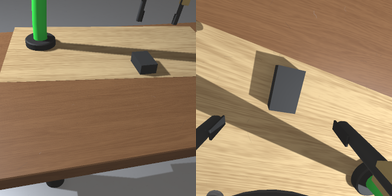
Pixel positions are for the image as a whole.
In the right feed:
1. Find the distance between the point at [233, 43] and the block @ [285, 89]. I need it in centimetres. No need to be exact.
11 cm
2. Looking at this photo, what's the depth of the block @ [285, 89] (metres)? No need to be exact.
0.21 m
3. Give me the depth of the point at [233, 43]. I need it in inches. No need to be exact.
8 in
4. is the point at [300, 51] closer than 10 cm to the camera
no
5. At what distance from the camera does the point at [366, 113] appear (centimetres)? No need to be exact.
31 cm
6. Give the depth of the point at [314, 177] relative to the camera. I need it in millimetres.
312 mm
